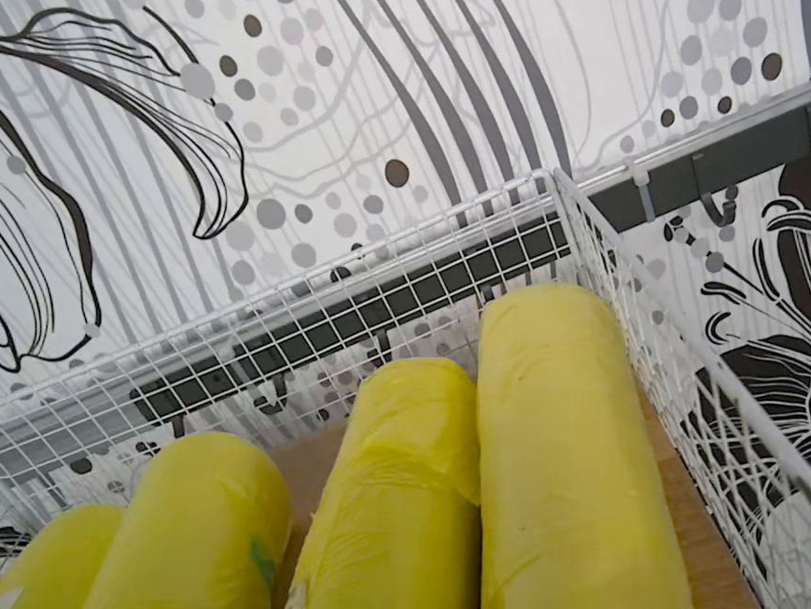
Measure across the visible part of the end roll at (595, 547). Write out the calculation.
Physical span ≈ 4.6 cm
Edge pixels: (481, 552), (679, 545)
Span in pixels = √((679 − 481)² + (552 − 545)²) = 198 px
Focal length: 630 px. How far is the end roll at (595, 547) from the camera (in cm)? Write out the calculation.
Distance from the camera = focal length × physical span ÷ span in pixels = 630 × 4.6 ÷ 198 = 14.6 cm
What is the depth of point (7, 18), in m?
0.319
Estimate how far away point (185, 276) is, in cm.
39.1
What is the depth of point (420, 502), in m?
0.174
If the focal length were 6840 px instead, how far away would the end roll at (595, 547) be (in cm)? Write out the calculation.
Distance from the camera = focal length × physical span ÷ span in pixels = 6840 × 4.6 ÷ 198 = 158.9 cm
